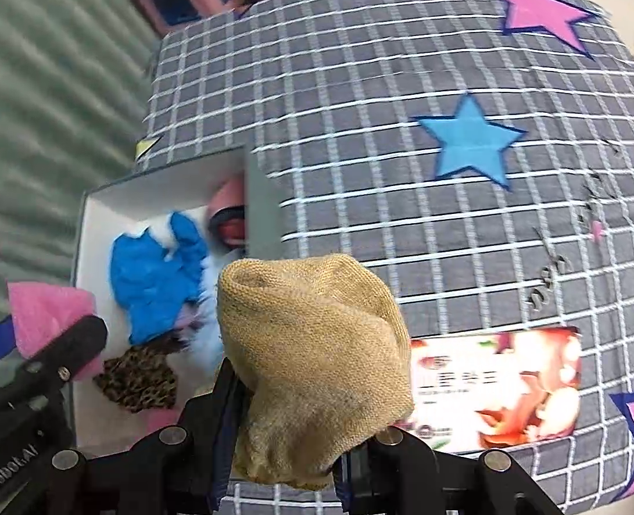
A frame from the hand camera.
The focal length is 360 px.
From the camera's point of view, is the worktop at pixel column 394, row 70 or the tan knitted cloth at pixel column 312, row 354 farther away?
=> worktop
Ranking the point at column 137, row 86 and the point at column 60, row 233 by distance from the camera, which comes out farther?
=> point at column 137, row 86
Which one is deeper in the image, the point at column 70, row 416 or the point at column 15, row 153?
=> point at column 15, row 153
If I drew a straight line from the point at column 511, row 369 to the tan knitted cloth at pixel column 312, row 354, how long would it be (cm)? Leave out the unit.
=> 22.4
What is the distance between the camera and the point at column 325, row 447 (cm)? Leave out the unit.
=> 7.6
Guess how far the point at column 185, row 255 is from the lens. Report lengths in cm. Leave out the unit.
=> 33.3
